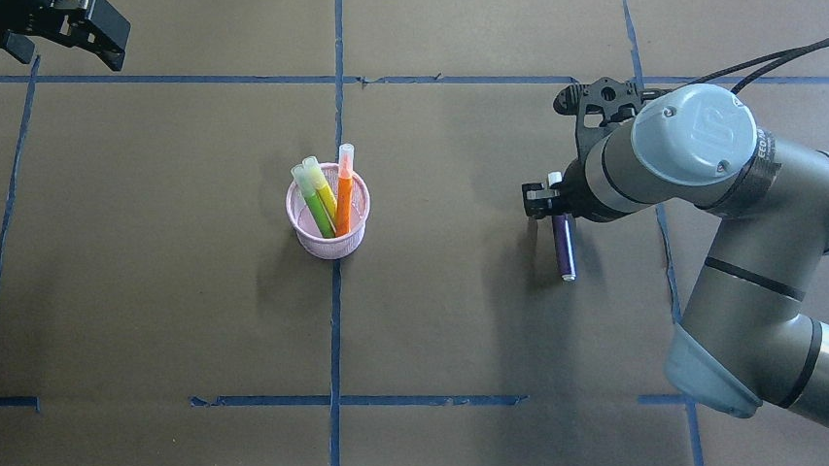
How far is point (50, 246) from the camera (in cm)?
81.7
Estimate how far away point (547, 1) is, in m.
0.942
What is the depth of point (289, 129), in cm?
86.8
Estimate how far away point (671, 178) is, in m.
0.525
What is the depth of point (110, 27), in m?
0.555
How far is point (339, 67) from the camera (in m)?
0.902
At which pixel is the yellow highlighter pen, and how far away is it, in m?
(319, 178), 0.750 m
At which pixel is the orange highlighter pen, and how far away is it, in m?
(344, 172), 0.740 m
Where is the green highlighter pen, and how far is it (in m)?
(303, 181), 0.742 m
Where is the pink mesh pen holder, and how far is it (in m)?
(349, 247), 0.804 m
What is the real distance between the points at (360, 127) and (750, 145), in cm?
46.8
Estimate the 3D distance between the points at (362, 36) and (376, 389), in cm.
45.6
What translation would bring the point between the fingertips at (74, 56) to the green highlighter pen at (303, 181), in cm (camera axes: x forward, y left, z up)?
10.4, -20.8, -12.0
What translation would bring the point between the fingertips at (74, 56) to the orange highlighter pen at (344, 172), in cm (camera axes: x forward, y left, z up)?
10.1, -25.3, -11.0
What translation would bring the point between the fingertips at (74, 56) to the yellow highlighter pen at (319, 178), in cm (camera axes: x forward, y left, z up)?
11.1, -22.4, -11.7
